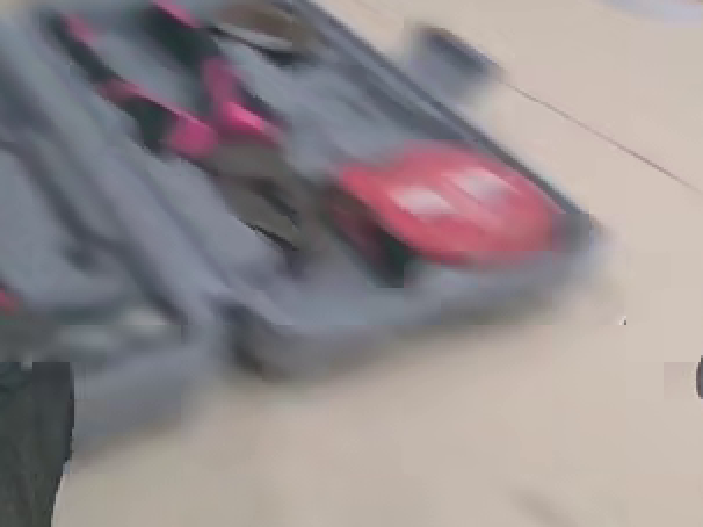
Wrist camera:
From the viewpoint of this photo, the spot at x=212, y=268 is 0.218 m away.
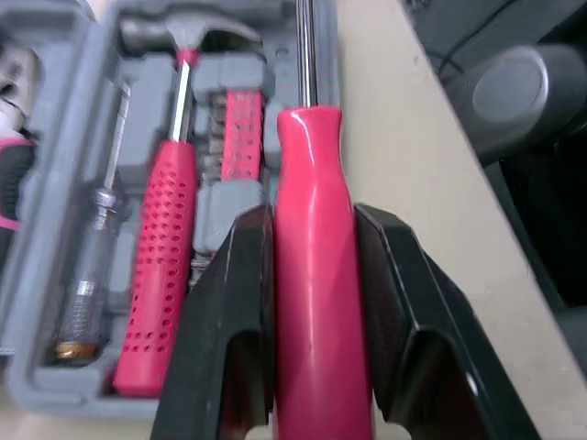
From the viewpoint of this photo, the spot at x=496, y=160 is 0.350 m away.
